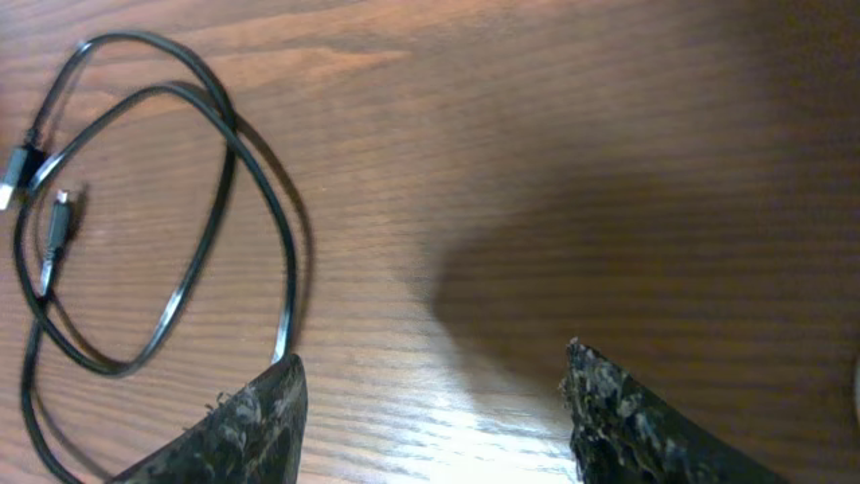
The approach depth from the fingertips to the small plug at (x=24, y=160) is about 14.4 centimeters.
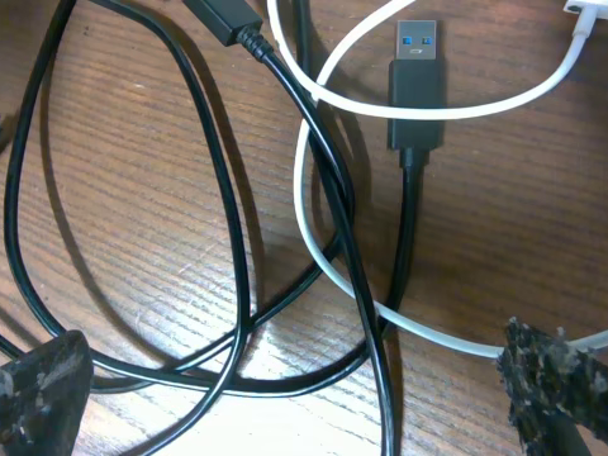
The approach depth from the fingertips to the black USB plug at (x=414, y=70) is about 6.4 centimeters.
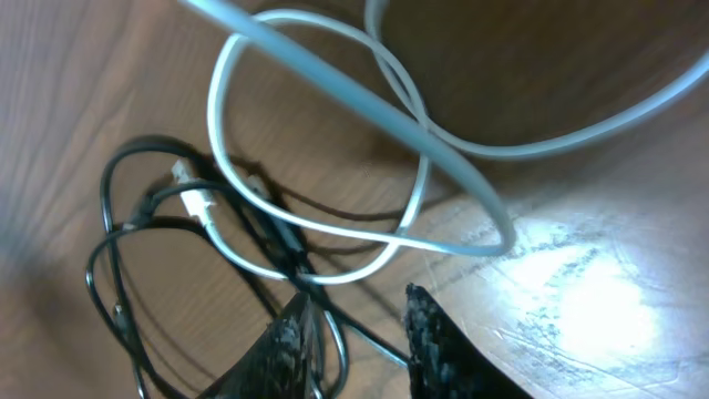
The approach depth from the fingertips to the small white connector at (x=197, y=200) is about 8.8 centimeters.
